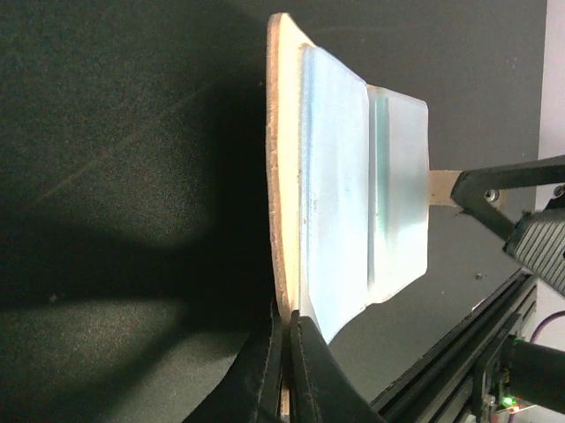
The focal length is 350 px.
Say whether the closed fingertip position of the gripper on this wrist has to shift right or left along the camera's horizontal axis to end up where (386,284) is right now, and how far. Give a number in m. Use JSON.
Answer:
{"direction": "right", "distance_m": 0.044}

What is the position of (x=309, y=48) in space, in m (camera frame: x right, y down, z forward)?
(0.007, -0.045, 0.093)

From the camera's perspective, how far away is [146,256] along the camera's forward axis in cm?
8.8

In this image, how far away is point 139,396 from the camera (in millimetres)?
89

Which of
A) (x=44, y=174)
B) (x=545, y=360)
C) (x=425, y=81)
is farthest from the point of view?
(x=545, y=360)

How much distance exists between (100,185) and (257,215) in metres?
0.050

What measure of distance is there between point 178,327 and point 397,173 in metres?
0.110

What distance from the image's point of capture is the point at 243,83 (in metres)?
0.108

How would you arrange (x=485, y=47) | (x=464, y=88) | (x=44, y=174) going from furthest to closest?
(x=485, y=47)
(x=464, y=88)
(x=44, y=174)

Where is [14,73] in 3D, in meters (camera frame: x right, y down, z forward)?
(-0.052, -0.027, 0.067)

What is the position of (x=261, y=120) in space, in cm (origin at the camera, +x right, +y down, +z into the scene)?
(-0.7, -3.1, 11.5)

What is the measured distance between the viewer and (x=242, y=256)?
11.2 centimetres

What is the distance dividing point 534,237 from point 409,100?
8.3 cm

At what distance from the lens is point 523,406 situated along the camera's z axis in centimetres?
40.2

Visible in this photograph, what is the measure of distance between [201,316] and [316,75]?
0.250ft

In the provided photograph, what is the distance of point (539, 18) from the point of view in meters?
0.501

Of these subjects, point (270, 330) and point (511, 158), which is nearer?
point (270, 330)

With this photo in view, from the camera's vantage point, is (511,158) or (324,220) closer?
(324,220)

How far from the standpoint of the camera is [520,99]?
1.394 ft

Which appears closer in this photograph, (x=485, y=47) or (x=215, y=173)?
(x=215, y=173)

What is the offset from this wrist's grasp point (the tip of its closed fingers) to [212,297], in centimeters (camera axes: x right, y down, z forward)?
(-2.2, -0.8, 0.8)

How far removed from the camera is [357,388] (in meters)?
0.171

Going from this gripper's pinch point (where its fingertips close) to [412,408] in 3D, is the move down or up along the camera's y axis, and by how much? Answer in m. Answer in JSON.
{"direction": "down", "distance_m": 0.102}

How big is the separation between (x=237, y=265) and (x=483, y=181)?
0.125 m

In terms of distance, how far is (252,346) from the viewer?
2.82 inches

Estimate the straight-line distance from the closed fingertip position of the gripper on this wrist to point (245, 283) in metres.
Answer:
0.024

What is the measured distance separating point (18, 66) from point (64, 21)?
0.014 meters
